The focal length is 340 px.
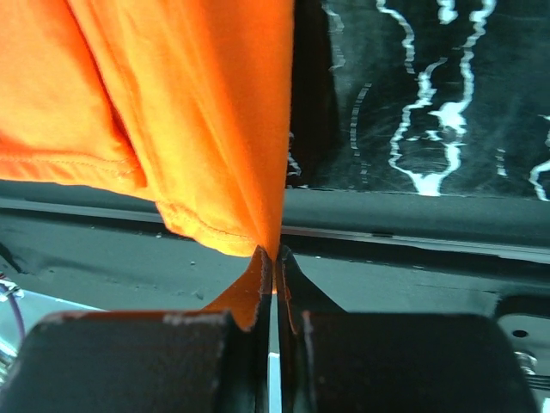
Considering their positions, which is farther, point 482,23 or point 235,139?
point 235,139

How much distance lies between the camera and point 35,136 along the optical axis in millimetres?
187

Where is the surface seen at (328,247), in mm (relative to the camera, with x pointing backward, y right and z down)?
(-182, 27, 20)

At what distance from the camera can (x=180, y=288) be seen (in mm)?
255

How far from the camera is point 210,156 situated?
0.147m

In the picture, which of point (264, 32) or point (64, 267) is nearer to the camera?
point (264, 32)

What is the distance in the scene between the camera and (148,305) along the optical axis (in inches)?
11.62

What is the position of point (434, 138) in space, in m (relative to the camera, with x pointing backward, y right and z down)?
(-0.119, 0.055, -0.026)

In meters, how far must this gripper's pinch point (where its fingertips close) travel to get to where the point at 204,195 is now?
0.043

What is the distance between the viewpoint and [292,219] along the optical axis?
0.612 feet

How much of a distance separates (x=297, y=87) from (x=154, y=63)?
2.30 inches

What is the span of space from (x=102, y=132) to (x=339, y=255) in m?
0.136

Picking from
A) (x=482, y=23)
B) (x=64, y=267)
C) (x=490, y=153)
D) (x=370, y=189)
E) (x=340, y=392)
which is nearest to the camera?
(x=340, y=392)

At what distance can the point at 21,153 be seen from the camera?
200 millimetres

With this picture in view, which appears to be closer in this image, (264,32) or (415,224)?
(264,32)

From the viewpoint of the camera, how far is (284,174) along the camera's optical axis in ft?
0.421

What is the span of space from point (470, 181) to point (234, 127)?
90 mm

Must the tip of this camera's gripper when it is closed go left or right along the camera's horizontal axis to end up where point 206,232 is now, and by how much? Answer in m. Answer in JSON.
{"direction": "left", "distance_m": 0.034}

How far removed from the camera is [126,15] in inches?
4.96

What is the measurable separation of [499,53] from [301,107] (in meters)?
0.065

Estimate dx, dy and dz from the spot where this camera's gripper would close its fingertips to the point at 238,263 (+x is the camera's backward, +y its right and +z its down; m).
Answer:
(-0.059, -0.023, 0.014)

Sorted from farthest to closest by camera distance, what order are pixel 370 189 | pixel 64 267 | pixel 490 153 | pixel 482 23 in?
pixel 64 267 → pixel 370 189 → pixel 490 153 → pixel 482 23

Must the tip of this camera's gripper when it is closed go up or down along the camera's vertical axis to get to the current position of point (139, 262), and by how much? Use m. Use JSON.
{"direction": "down", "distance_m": 0.020}

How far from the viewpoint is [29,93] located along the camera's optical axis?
0.551 ft

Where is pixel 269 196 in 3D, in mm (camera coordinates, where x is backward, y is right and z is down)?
(-127, -3, -5)

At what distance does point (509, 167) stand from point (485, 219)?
3.7 cm

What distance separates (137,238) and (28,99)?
103mm
